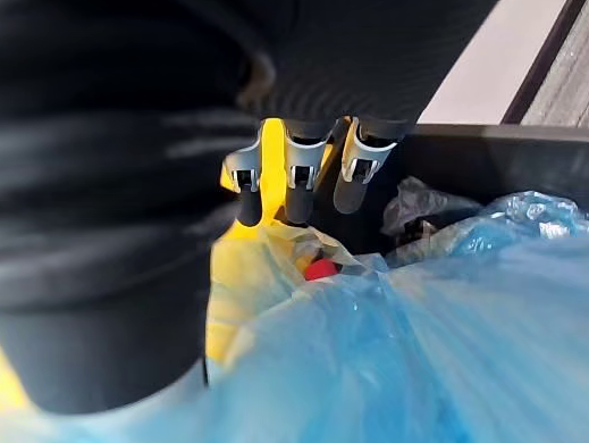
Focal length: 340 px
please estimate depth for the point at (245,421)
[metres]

0.111 m

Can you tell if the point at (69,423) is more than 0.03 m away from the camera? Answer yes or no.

Yes

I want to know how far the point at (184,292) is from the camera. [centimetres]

6.0 cm

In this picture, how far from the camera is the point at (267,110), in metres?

0.076 m

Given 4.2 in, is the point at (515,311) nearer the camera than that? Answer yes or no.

No

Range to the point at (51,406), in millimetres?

57 mm

